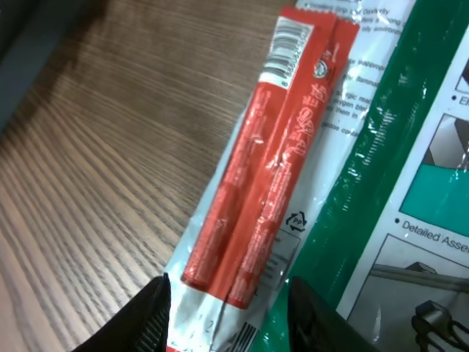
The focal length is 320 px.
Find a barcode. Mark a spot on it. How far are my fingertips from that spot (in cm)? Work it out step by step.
Where the fingertips would meet: at (227, 291), depth ≈ 9.5 cm
Barcode: at (291, 35), depth ≈ 13.0 cm
Ahead = object depth − fingertip depth = 13.0 − 9.5 = 3.5 cm
Right of the fingertips ≈ 2.6 cm
Down from the fingertips ≈ -9.2 cm
Total distance = √(ahead² + right² + down²) = √(3.5² + 2.6² + (-9.2)²) = 10.2 cm
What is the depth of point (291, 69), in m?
0.126
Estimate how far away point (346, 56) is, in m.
0.130
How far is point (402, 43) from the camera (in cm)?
12.1
